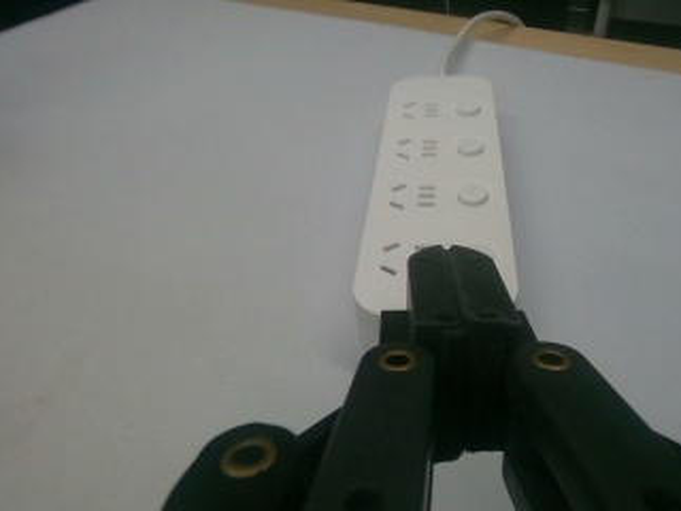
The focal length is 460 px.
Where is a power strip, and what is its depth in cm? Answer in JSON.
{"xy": [439, 192], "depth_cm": 22.9}
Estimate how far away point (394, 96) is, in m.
0.30
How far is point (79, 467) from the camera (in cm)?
17.3
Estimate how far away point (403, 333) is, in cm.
8.5
